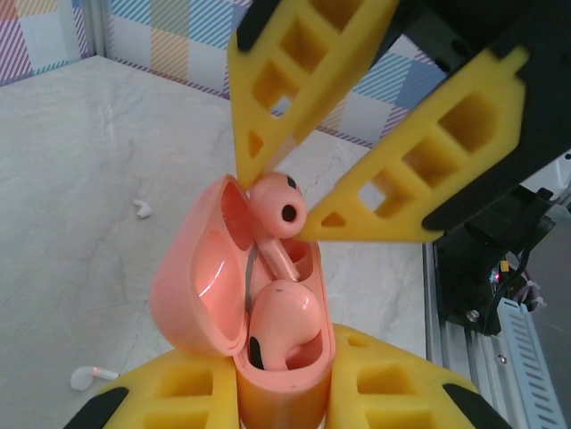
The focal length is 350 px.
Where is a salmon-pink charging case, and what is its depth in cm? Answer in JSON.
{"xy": [197, 303], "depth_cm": 5.7}
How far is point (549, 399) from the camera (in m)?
0.348
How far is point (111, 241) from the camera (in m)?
0.378
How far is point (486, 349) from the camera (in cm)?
37.8
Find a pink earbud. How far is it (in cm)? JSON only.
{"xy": [286, 317], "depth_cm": 6.7}
